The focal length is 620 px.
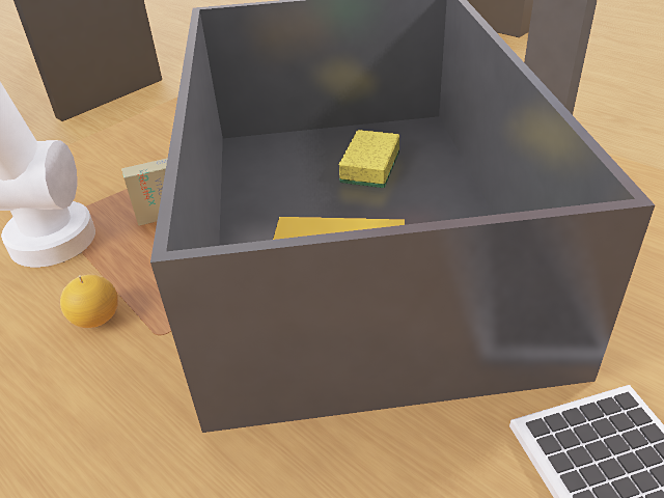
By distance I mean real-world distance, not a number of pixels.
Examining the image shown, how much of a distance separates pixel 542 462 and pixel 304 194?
0.510 meters

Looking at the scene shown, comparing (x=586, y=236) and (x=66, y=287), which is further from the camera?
(x=66, y=287)

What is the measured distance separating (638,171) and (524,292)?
50.9 cm

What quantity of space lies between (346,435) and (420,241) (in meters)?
0.223

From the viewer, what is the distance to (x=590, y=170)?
1.881 ft

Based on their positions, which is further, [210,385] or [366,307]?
[210,385]

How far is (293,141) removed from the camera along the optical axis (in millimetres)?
1046

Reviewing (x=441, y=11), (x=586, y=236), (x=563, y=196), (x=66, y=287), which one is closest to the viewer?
(x=586, y=236)

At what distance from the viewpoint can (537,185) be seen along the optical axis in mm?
697

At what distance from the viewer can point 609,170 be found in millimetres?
540

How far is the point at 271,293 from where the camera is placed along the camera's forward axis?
50.7 cm

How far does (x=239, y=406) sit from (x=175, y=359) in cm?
12.9

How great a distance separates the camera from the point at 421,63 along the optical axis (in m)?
1.025

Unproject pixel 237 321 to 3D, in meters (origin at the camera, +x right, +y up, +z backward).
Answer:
(-0.080, -0.061, -0.522)

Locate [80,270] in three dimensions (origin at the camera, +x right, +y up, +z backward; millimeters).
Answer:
(-329, -28, -815)

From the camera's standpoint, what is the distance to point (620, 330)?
0.689m

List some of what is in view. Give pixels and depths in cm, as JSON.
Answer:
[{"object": "sponge", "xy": [369, 159], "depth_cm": 92.6}]

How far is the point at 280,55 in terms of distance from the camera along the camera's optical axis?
98.8 centimetres
